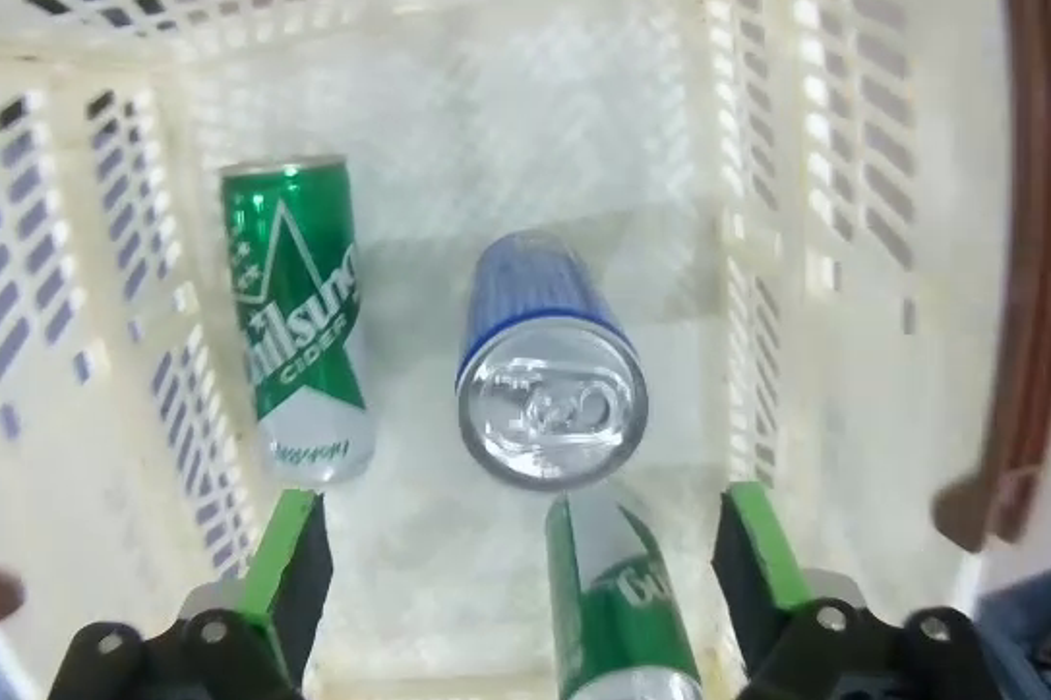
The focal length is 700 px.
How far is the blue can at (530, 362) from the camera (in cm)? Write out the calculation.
Actual span ≈ 4.6 cm
Endpoints: (461, 362), (637, 362)
Span in pixels = 637 - 461 = 176 px
Depth = focal length × actual span / span in pixels = 700 × 4.6 / 176 = 18.3 cm
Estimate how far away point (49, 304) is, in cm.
18.8
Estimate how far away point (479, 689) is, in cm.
36.6
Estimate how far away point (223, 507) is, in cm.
29.1
